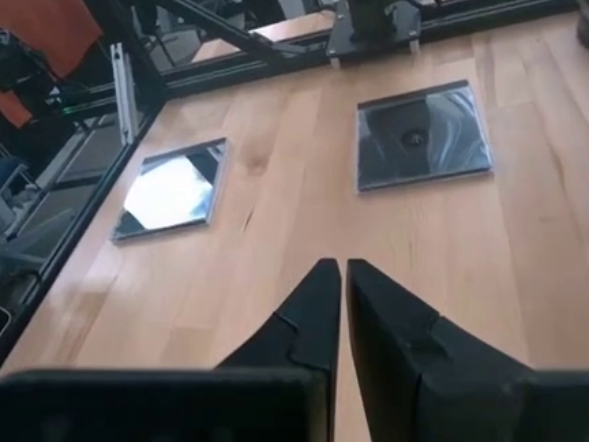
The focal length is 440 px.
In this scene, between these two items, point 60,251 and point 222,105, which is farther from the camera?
point 222,105

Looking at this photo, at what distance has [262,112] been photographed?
0.600m

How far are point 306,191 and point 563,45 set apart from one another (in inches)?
13.01

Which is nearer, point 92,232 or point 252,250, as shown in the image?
point 252,250

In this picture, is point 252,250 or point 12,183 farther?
point 12,183

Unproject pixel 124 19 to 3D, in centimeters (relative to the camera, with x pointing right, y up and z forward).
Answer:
(-24.7, 29.3, 64.2)

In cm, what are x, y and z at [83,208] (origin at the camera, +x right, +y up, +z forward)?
(-27.5, 1.7, 58.1)

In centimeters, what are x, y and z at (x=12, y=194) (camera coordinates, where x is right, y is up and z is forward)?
(-113.0, 10.7, 178.4)

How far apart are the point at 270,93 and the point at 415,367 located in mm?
600

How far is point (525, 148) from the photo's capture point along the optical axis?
1.311 ft

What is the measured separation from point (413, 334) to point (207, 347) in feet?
1.066

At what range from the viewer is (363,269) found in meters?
0.100

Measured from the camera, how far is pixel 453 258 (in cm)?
34.7

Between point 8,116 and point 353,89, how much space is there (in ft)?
7.761

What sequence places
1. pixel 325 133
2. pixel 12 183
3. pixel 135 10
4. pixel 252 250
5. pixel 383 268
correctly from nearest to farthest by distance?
pixel 383 268
pixel 252 250
pixel 325 133
pixel 135 10
pixel 12 183

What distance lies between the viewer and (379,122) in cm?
49.5

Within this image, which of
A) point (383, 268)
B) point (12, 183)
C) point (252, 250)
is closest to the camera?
point (383, 268)

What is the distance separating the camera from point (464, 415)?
0.161 feet

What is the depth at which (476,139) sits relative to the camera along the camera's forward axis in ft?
1.392

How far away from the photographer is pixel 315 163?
0.489 meters

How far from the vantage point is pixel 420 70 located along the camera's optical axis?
542 millimetres

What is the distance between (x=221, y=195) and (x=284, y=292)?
6.67 inches

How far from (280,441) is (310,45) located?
0.658m
